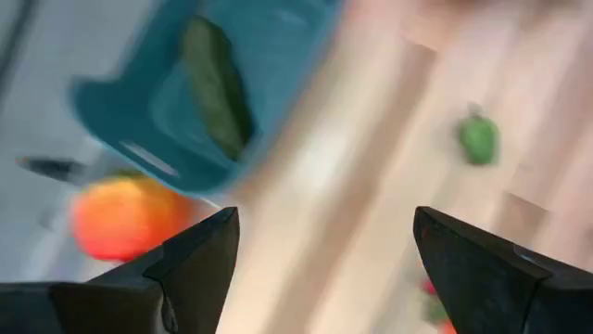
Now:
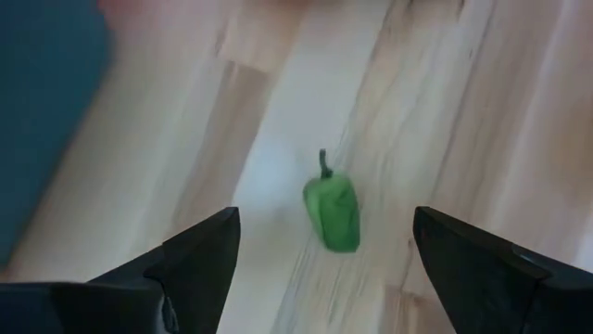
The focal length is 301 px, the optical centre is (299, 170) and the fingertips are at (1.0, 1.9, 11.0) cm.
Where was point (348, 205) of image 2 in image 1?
[489, 135]
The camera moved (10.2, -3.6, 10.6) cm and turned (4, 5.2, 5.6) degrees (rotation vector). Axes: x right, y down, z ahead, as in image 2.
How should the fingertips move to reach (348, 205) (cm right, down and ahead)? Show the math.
Match in image 1: (489, 135)
Lens distortion: small
Corrected for the turn = (489, 135) rotated by (-4, -5.2, -5.6) degrees = (449, 141)
Shift in x = 449 - 348 = 101 px
Pixels from centre = 449 - 299 = 150 px
Depth = (focal length * move right - pixels from centre * move ahead) / shift = (301 * 10.2 - 150 * 10.6) / 101 = (3070.2 - 1590) / 101 = 1480.2 / 101 = 14.7 cm
Right of the camera = (x - centre x) * depth / focal length = (348 - 299) * 14.7 / 301 = 2.4 cm
Down from the camera = (y - centre y) * depth / focal length = (205 - 170) * 14.7 / 301 = 1.7 cm
From the fingertips = (right, down, depth) - fingertips = (2.4, 1.7, 14.7) - (1.0, 1.9, 11.0) = (1.4, -0.2, 3.7) cm
Between the fingers? no
